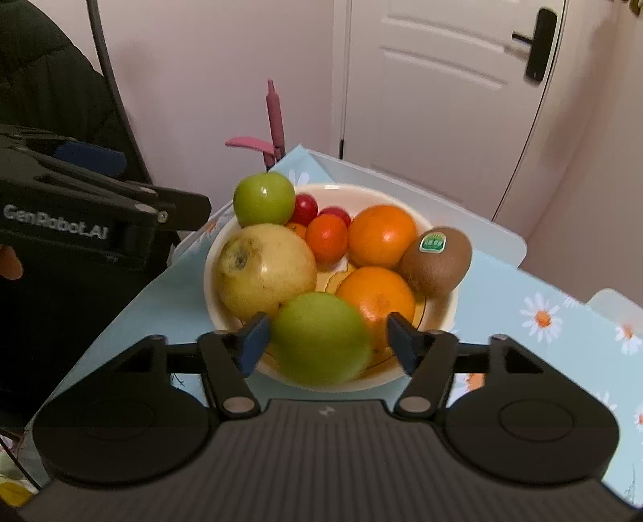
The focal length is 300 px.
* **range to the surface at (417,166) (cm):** 121.7
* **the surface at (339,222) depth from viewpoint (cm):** 23.5
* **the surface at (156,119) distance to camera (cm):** 58.2
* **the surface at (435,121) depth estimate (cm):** 103.3
